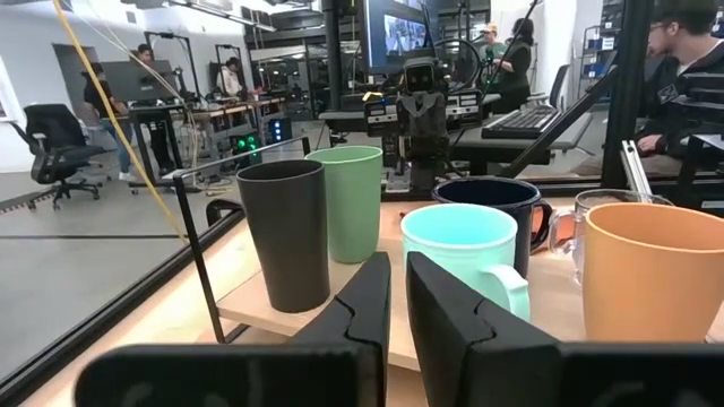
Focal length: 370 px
Measure how much further back the spot at 444,150 is relative to the spot at 454,377. I need it in m.
Approx. 0.66 meters

